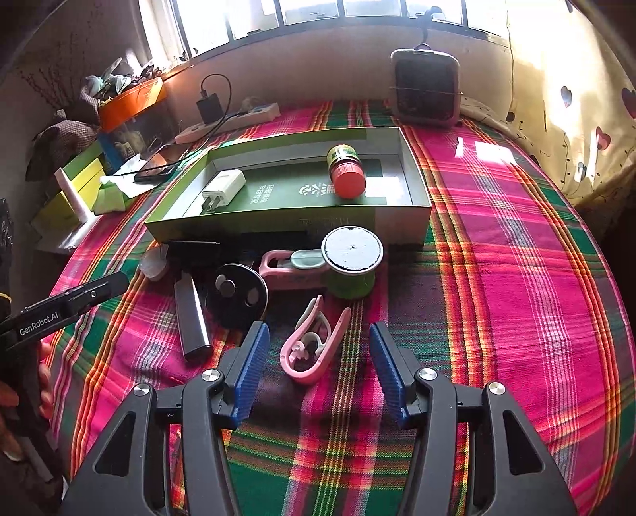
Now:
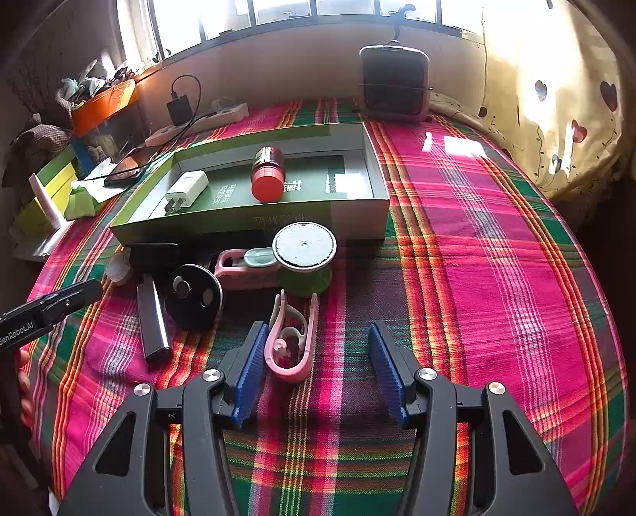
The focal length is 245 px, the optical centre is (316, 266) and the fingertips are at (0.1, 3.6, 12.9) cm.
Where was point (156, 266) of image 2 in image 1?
[194, 264]
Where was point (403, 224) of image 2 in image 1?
[440, 231]
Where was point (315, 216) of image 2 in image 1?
[358, 220]
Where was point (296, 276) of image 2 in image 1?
[341, 278]
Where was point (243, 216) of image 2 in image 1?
[287, 217]
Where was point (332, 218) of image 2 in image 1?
[376, 222]
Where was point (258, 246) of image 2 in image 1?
[304, 248]
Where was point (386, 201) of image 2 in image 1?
[429, 209]
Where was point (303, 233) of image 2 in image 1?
[351, 238]
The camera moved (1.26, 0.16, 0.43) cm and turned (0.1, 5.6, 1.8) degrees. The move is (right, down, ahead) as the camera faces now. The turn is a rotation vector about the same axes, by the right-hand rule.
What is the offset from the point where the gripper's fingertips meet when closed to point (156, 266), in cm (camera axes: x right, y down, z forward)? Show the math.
In image 1: (194, 264)
Lens distortion: too large to triangulate
Depth ~ 15.5 cm
Right of the camera ~ -12.0 cm
Down from the camera ~ 0.0 cm
From the fingertips = (right, down, depth) - fingertips = (-12.0, 0.0, 15.5) - (0.1, 3.6, 12.9) = (-12.1, -3.6, 2.6) cm
Between the fingers? no
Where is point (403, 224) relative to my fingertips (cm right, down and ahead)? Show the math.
In image 1: (440, 231)
Lens distortion: too large to triangulate
Depth ~ 17.7 cm
Right of the camera ~ 6.6 cm
Down from the camera ~ -3.2 cm
From the fingertips = (right, down, depth) - fingertips = (6.6, -3.2, 17.7) - (0.1, 3.6, 12.9) = (6.5, -6.8, 4.8) cm
Between the fingers? no
